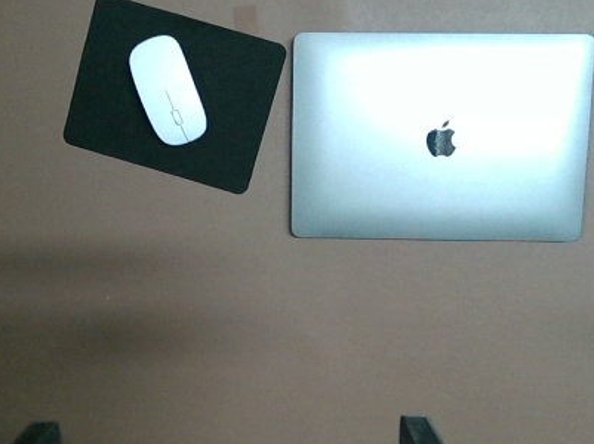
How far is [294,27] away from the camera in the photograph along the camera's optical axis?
585 mm

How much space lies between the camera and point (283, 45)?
1.927 ft

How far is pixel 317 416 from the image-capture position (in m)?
0.644

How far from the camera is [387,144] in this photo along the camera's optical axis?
596 millimetres

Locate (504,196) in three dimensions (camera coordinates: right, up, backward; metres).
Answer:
(0.214, 0.027, -0.604)

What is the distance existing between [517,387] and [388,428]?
0.148 m

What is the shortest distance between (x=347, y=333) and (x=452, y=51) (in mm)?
315

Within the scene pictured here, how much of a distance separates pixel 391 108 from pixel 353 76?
0.052 metres

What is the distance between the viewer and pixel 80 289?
2.046 feet

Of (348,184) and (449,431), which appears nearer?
(348,184)

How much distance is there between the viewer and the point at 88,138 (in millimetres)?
601

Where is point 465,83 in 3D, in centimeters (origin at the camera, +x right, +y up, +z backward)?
(17.1, 14.1, -58.8)

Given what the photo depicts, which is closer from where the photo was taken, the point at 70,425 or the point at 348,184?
the point at 348,184

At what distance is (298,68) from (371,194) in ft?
0.491

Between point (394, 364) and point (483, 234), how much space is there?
17.0cm

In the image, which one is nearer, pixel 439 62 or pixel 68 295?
pixel 439 62

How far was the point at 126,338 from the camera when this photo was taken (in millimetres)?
631

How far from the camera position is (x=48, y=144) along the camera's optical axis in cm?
60.1

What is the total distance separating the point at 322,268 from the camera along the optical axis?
621mm

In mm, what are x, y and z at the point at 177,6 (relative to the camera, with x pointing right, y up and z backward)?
(-124, 222, -581)

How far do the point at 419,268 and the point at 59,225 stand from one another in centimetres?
39.2
